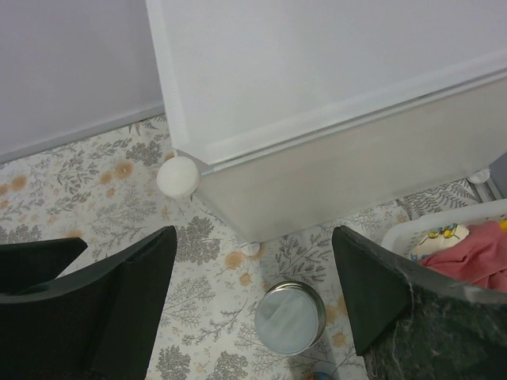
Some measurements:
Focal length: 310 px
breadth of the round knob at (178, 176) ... 35mm
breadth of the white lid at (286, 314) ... 68mm
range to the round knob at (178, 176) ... 253mm
